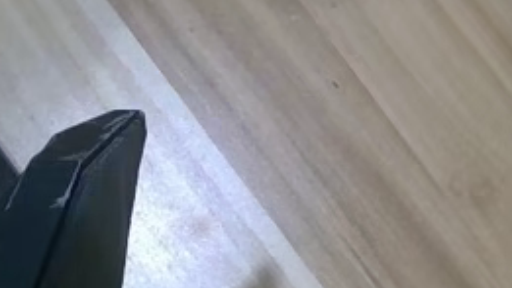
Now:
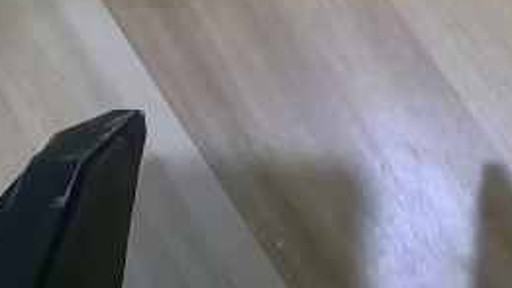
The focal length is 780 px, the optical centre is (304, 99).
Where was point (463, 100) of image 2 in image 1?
out of view
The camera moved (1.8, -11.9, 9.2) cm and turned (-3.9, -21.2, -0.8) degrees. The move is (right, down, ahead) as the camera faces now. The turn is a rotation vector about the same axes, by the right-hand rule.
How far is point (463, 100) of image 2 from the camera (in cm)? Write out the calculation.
Match in image 1: out of view, so can't triangulate
Depth by eye ≈ 17.5 cm
